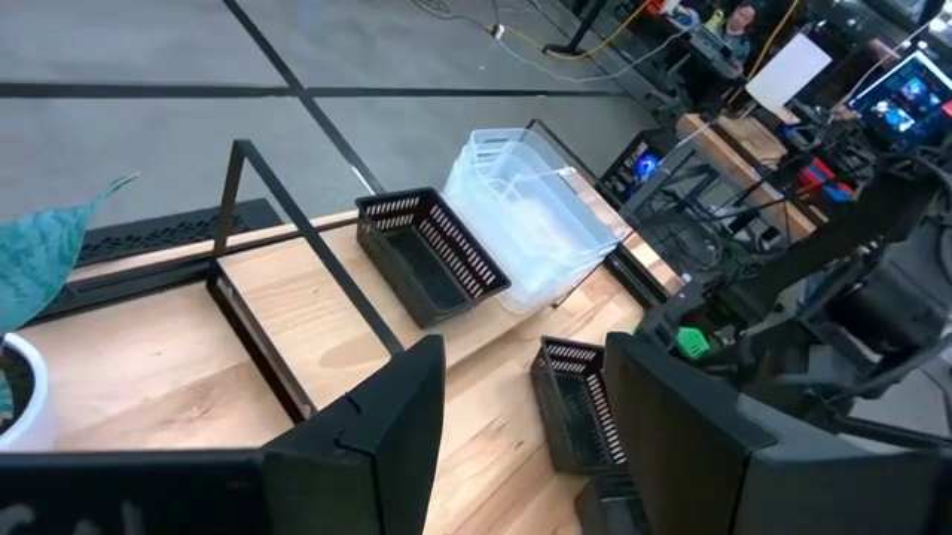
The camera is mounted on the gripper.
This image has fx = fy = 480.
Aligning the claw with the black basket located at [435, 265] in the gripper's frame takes 6 cm left and 13 cm down.
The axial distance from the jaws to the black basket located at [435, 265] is 42 cm.
